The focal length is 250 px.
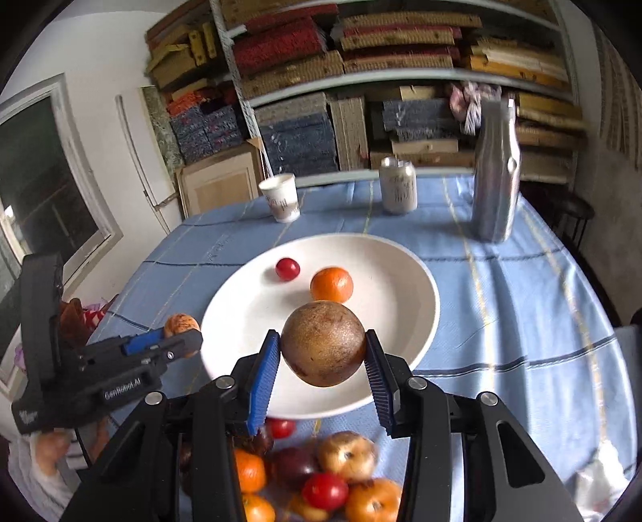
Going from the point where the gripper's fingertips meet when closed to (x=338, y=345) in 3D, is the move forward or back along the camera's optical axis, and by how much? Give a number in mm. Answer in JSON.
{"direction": "back", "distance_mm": 25}

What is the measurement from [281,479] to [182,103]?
1833 mm

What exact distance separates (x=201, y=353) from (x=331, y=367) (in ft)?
0.582

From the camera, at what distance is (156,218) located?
1.272 meters

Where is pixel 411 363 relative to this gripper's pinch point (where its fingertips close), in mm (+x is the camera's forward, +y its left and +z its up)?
(39, -66, -30)

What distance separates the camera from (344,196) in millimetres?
511

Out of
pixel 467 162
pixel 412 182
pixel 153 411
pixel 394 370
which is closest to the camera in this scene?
pixel 153 411

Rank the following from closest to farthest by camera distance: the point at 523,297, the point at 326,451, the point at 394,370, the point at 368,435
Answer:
the point at 394,370 < the point at 326,451 < the point at 368,435 < the point at 523,297

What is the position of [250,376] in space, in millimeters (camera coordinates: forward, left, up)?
(82, 26, -37)

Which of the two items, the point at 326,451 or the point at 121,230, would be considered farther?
the point at 121,230

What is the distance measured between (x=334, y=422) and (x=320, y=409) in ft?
0.112

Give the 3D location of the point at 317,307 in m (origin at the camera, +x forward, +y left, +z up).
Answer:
(0.116, 0.002, -0.016)

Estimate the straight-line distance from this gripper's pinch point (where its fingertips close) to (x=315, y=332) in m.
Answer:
0.026

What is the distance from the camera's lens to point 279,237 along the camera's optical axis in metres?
0.445

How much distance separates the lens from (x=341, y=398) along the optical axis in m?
0.182

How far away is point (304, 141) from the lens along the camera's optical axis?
1.184 metres

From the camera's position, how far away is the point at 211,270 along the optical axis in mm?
414

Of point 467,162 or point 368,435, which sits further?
point 467,162

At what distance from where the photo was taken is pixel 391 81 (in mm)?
955

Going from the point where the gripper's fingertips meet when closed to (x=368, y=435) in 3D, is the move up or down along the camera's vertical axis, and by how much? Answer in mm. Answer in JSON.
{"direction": "down", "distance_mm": 96}

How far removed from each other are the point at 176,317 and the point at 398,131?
122.0cm

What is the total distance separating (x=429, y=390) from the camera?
2.76 inches

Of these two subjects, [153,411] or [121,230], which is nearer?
[153,411]

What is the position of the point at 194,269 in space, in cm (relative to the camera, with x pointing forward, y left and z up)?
(43.1, 24.6, 0.8)

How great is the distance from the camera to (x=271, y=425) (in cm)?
16.8

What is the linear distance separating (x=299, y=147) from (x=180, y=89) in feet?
3.196

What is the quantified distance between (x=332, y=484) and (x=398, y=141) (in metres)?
1.282
